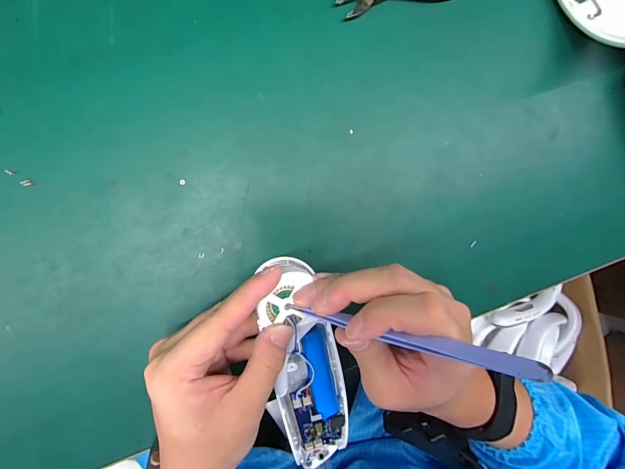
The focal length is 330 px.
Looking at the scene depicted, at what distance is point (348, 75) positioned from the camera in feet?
0.852

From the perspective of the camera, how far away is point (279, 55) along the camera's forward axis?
0.249m

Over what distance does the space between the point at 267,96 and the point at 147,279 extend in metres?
0.166

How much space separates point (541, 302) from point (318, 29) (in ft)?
3.228

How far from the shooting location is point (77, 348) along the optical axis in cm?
23.2

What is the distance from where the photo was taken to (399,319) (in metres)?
0.158

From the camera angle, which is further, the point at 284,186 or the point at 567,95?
the point at 567,95

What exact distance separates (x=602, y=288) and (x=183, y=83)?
4.333 feet

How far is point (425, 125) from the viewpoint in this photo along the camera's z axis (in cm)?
27.3

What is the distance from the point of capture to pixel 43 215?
0.227 metres

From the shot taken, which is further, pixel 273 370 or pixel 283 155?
pixel 283 155

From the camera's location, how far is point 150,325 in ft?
0.786

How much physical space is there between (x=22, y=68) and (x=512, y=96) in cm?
37.9

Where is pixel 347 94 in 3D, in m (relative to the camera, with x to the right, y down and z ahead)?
(0.026, -0.110, 0.260)

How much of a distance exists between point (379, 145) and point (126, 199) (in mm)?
199

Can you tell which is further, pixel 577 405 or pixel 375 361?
pixel 577 405

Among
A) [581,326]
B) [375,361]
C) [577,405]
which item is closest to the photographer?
[375,361]

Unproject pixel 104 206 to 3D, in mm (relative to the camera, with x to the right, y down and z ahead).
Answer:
(-154, -21, 234)

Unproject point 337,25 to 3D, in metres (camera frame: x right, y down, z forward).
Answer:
(0.019, -0.161, 0.255)

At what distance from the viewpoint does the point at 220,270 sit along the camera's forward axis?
9.82 inches

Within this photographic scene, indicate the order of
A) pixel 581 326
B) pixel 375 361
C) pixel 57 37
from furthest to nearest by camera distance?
pixel 581 326, pixel 57 37, pixel 375 361

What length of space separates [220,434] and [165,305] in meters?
0.103

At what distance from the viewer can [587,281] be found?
0.889 m
